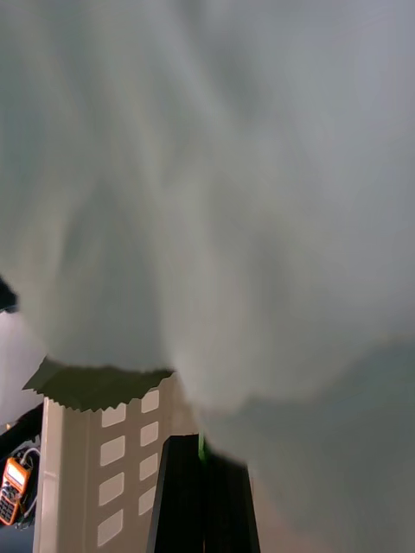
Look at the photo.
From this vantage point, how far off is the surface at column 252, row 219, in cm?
17.0 cm
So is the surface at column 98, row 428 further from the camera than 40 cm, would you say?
no
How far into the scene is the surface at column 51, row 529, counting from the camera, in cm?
19.6 cm
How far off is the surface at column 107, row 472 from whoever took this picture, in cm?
22.9 cm
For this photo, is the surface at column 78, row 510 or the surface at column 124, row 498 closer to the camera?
the surface at column 78, row 510
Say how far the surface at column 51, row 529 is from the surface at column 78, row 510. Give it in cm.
1.6 cm
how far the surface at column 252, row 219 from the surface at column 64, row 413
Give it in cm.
15.9 cm
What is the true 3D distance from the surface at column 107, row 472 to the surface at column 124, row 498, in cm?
2.9 cm
